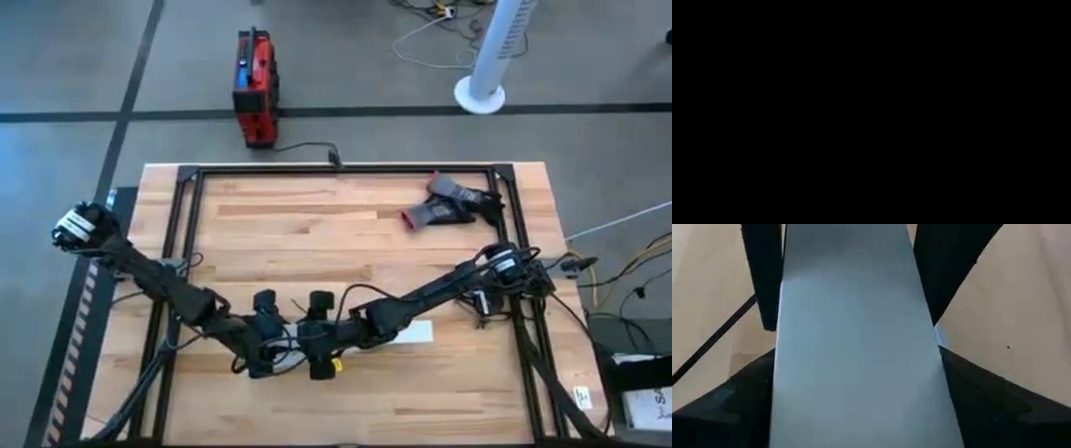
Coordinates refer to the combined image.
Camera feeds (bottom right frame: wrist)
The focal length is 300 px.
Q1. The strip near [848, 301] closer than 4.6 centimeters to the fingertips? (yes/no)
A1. yes

